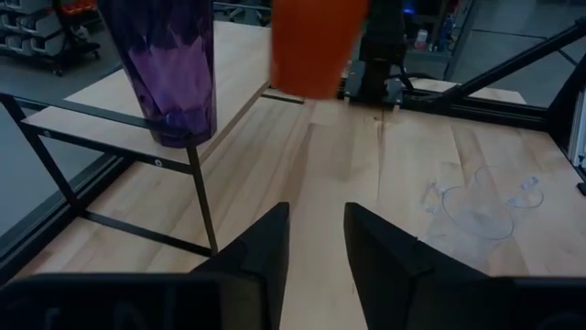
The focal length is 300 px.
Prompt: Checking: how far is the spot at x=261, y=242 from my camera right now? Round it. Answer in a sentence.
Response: The spot at x=261, y=242 has a depth from the camera of 7 cm.

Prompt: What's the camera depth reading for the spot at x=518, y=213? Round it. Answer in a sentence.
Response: Looking through the camera, the spot at x=518, y=213 is about 43 cm away.

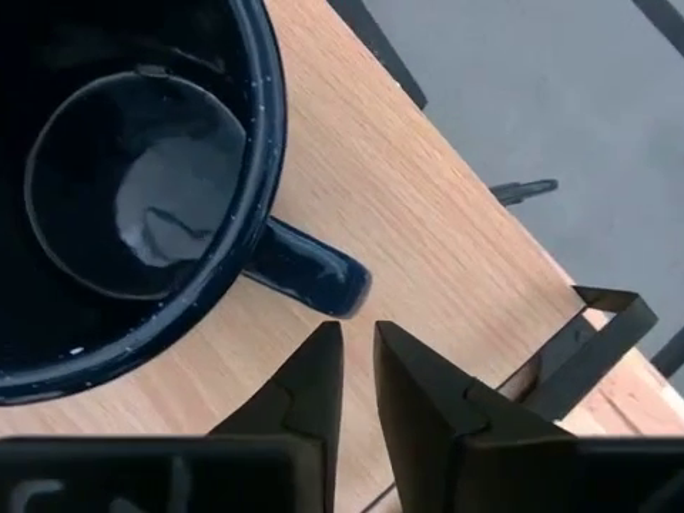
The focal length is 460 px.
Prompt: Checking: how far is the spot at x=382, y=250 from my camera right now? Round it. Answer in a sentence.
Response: The spot at x=382, y=250 has a depth from the camera of 17 cm.

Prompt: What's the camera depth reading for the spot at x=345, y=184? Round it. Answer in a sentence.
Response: Looking through the camera, the spot at x=345, y=184 is about 17 cm away.

